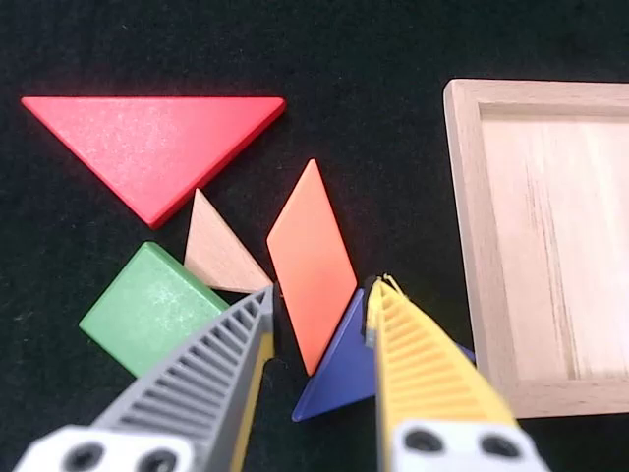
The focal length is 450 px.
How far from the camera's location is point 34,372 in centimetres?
14.5

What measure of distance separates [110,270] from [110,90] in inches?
2.68

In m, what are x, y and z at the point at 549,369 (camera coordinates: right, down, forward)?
(0.084, 0.047, 0.153)

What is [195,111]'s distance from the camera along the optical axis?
0.162m

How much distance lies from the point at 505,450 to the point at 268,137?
0.127 metres

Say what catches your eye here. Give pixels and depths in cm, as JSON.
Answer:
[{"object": "dark blue triangle", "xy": [340, 369], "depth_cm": 14.4}, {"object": "large red triangle", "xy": [158, 144], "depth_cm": 15.9}, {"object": "wood-coloured small triangle", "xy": [218, 253], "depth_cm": 15.0}, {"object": "orange parallelogram", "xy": [313, 262], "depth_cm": 15.2}, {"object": "green square", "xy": [147, 307], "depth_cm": 14.0}]

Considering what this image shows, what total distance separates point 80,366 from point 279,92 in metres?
0.119

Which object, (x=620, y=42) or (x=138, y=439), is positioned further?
(x=620, y=42)

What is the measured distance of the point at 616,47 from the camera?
187 millimetres

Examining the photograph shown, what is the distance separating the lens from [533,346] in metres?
0.155

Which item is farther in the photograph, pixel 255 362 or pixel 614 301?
pixel 614 301

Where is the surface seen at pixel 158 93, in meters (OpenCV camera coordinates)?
(-0.055, -0.051, 0.170)

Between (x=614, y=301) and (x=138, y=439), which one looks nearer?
(x=138, y=439)

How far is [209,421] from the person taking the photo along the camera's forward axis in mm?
81

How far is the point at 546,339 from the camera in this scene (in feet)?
0.510

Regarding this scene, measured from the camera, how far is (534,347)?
0.155m

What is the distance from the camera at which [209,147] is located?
15.9cm

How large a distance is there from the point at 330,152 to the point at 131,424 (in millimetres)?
117
